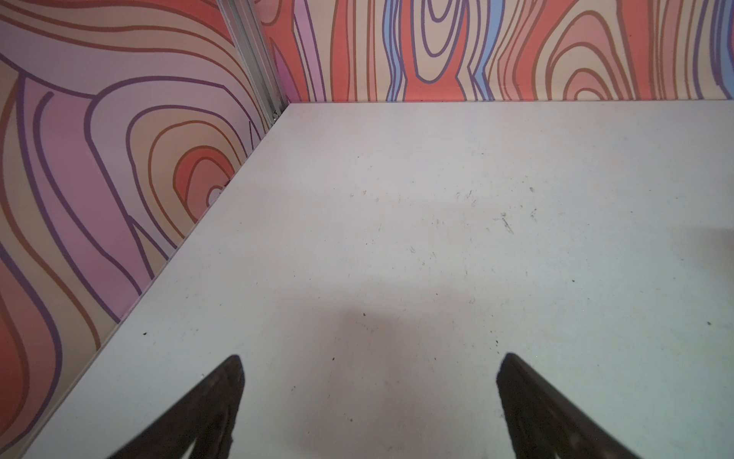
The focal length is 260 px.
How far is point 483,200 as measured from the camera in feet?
0.827

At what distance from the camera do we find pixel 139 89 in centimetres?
26.7

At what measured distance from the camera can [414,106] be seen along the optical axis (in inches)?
14.88

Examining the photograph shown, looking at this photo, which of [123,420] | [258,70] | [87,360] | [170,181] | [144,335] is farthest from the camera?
[258,70]

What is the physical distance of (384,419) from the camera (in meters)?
0.153

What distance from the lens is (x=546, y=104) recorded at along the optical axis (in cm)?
34.1

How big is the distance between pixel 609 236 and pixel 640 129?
0.175 metres

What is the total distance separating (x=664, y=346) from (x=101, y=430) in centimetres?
36.3

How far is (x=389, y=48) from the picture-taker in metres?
0.380

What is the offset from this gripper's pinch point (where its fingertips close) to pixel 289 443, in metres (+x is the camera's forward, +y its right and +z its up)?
(0.058, -0.046, -0.070)

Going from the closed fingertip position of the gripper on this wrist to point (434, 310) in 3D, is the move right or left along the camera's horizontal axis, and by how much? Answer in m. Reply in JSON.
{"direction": "right", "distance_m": 0.049}

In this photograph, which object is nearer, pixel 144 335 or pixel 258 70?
pixel 144 335

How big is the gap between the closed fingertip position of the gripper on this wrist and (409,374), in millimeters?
87

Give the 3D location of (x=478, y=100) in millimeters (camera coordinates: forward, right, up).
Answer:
(400, 171, 182)

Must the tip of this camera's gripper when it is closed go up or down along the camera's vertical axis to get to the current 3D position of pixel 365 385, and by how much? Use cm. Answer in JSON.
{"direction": "down", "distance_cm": 4.5}

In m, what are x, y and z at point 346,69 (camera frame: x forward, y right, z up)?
(0.412, -0.035, 0.233)

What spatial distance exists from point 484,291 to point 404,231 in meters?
0.081

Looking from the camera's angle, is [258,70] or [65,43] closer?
[65,43]

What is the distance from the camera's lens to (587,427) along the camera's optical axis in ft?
0.260

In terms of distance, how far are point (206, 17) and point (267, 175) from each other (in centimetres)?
21.6

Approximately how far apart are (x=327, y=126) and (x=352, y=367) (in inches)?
11.92

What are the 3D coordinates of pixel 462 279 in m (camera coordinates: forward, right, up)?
(0.203, 0.074, -0.040)

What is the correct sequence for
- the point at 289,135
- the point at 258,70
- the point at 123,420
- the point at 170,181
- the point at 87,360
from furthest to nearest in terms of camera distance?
the point at 258,70 → the point at 289,135 → the point at 170,181 → the point at 87,360 → the point at 123,420

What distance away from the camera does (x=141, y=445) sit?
0.200 feet

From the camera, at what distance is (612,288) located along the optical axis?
18.6cm

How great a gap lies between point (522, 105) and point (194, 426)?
0.427m

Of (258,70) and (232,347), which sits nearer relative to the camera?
(232,347)
